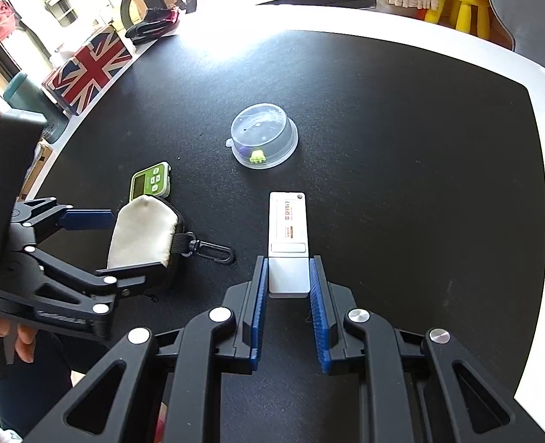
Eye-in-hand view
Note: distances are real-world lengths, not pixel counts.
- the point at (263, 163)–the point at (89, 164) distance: 0.26 m
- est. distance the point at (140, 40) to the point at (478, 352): 0.69 m
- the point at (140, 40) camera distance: 0.42 m
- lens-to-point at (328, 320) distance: 0.08 m
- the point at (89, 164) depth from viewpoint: 0.30 m
